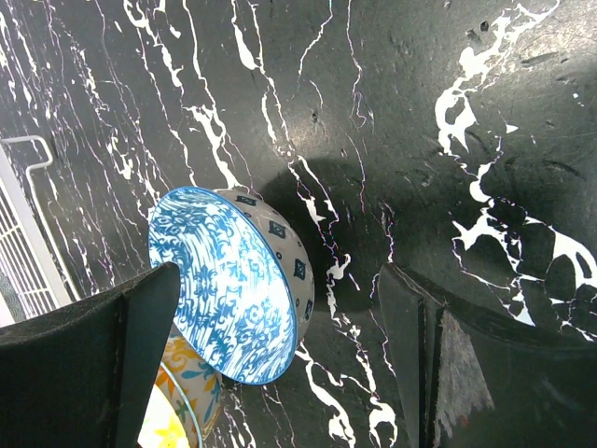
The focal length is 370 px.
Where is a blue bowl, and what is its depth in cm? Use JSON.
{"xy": [235, 316], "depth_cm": 25.1}
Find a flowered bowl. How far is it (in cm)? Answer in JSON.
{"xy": [189, 383], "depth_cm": 28.8}
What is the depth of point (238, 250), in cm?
25.0
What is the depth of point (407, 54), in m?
0.159
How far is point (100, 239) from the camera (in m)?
0.414
